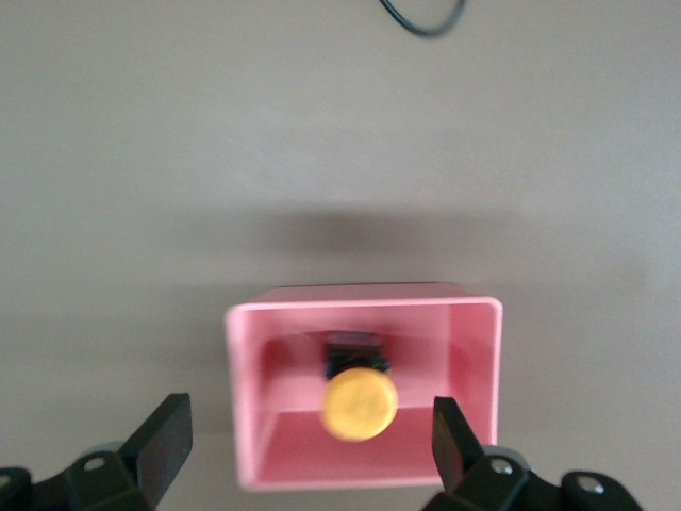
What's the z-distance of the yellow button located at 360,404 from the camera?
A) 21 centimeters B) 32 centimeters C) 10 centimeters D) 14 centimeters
A
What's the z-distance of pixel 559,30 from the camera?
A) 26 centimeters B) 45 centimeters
A
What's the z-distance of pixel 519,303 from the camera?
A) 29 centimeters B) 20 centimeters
A
